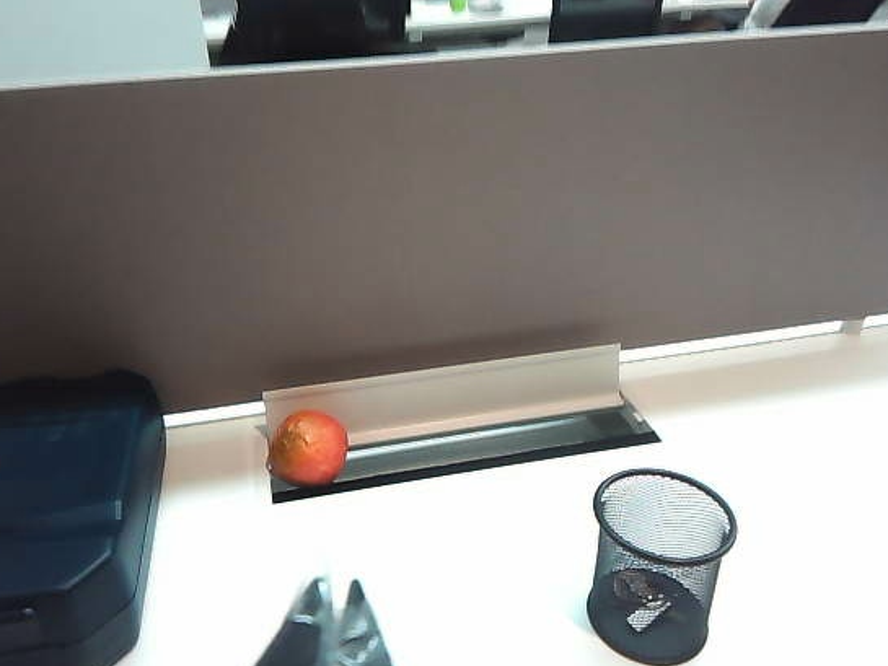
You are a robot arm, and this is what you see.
Give me the longest visible dimension of the basket at <662, 564>. Give it in mm.
I make the basket at <662, 564> about 130 mm.

Give me the depth of the dark blue case at <8, 531>. Give it in mm.
508 mm from the camera.

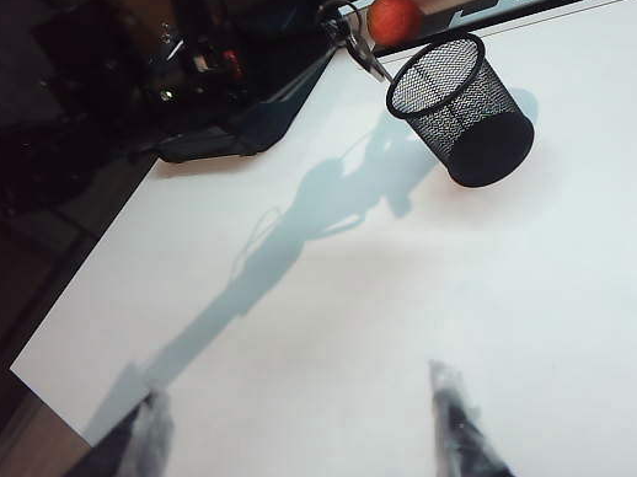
Give me the depth of the keys at <352, 32>. Give it in mm.
410 mm from the camera.

